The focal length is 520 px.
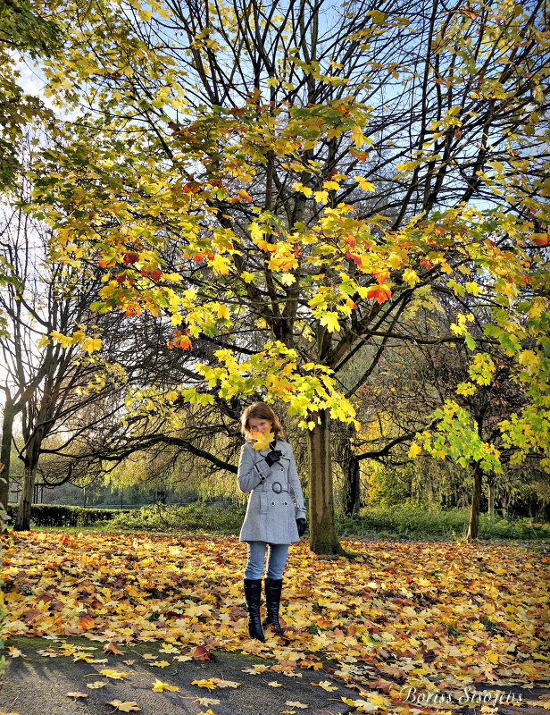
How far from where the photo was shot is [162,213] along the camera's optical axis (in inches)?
192

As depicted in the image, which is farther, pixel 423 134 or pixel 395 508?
pixel 395 508

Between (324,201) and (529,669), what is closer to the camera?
(529,669)

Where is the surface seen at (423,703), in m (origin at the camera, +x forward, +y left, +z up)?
(3.17, -0.90, -2.09)

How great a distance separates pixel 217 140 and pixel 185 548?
6.26 meters

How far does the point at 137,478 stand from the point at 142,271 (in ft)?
43.3

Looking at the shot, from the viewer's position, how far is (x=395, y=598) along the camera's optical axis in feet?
19.1

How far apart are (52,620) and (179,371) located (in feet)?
23.6

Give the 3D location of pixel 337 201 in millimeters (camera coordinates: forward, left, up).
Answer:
(7184, -864, 2138)

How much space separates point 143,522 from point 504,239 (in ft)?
48.2

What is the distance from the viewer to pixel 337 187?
4957 mm

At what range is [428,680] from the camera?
363 centimetres

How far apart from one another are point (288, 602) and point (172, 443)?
685 centimetres

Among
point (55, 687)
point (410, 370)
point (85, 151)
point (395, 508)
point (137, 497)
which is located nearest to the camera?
point (55, 687)

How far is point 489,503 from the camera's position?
18.8 metres

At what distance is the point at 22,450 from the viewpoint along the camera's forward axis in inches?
433

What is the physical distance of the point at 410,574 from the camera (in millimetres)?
7242

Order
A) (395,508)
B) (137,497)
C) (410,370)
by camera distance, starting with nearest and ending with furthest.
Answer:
(410,370), (395,508), (137,497)

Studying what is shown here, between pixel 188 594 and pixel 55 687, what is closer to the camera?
pixel 55 687

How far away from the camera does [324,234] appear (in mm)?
4676

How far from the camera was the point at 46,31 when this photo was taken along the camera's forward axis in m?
4.52

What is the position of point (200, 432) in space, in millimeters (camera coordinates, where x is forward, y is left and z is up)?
(12164, 1733, -1733)

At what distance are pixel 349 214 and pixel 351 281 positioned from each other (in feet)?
10.9
